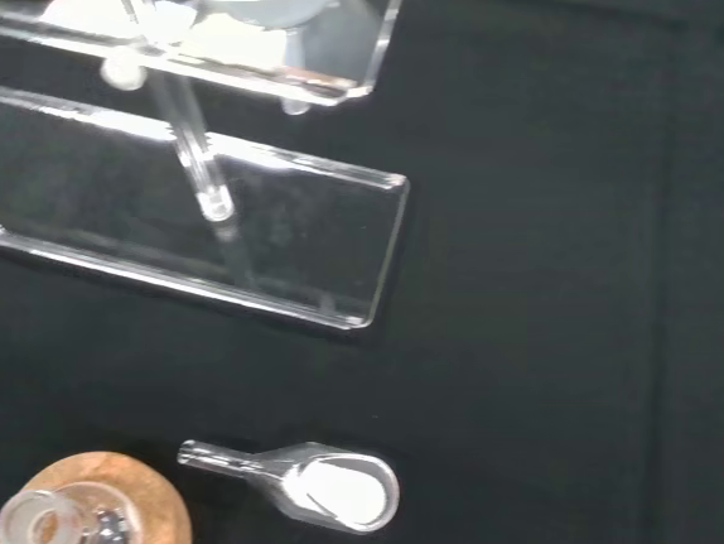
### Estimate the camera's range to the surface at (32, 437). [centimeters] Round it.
38

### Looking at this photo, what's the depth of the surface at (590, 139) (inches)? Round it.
18

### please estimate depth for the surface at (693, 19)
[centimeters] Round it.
49

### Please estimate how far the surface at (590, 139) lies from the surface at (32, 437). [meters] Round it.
0.34

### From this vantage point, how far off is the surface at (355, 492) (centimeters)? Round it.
36

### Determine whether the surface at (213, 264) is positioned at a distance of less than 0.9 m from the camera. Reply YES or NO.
YES

